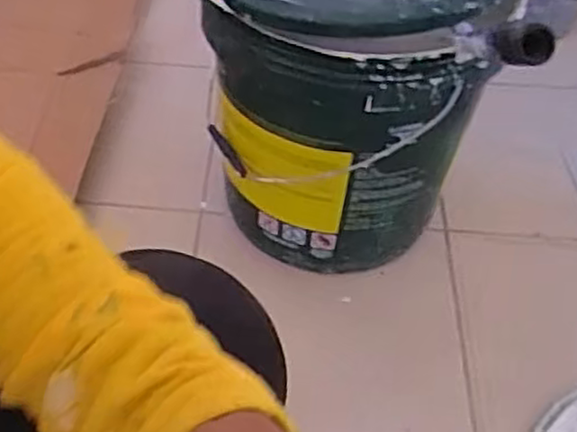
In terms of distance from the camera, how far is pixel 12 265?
0.288 meters

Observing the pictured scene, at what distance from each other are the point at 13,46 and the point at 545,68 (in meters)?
0.874

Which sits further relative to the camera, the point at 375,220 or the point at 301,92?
the point at 375,220

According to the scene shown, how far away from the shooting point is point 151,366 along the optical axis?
24.8 centimetres

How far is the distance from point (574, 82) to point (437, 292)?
556 mm

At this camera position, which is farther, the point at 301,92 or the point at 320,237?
the point at 320,237

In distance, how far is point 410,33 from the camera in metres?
0.610

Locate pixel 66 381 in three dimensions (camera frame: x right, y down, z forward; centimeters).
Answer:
(-8.3, 6.1, 26.1)

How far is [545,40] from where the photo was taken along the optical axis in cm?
49.5

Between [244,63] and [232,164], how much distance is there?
142mm

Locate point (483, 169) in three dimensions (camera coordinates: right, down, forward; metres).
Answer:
(0.271, -0.065, 1.037)

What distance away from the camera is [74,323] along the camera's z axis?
26.5cm

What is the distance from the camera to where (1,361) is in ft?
0.944

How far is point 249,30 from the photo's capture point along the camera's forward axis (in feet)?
2.107

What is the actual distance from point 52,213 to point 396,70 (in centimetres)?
39.3

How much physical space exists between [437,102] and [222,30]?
8.18 inches

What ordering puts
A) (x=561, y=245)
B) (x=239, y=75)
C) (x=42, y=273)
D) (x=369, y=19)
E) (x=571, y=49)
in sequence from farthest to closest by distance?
(x=571, y=49)
(x=561, y=245)
(x=239, y=75)
(x=369, y=19)
(x=42, y=273)

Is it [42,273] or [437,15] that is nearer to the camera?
[42,273]

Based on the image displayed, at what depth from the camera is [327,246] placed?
829 millimetres

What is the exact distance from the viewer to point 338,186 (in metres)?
0.734

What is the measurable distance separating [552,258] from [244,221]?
1.278 ft

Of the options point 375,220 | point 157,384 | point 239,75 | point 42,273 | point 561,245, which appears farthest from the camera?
point 561,245

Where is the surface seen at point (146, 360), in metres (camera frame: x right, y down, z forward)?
(-0.050, 0.051, 0.251)
